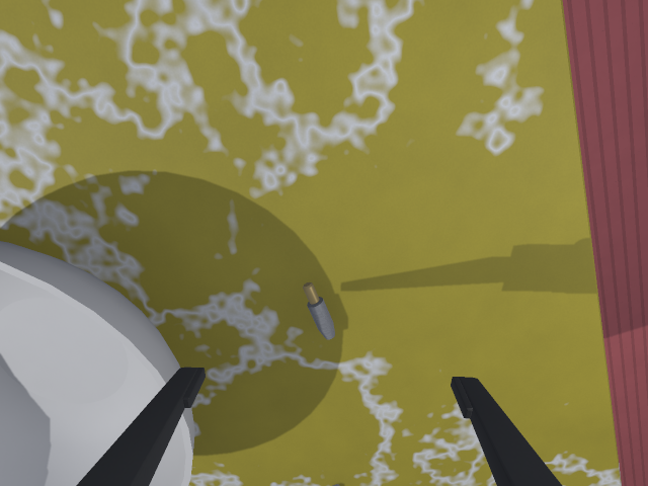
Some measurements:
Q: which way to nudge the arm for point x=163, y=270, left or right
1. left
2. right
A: 1
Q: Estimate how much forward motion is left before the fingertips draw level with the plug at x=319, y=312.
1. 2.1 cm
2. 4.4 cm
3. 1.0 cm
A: 2
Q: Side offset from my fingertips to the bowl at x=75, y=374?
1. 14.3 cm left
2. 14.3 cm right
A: 1
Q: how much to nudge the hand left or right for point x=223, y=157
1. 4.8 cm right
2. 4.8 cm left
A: 2
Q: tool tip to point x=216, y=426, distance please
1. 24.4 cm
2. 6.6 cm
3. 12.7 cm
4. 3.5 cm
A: 3
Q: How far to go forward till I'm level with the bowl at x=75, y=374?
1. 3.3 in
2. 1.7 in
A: 2
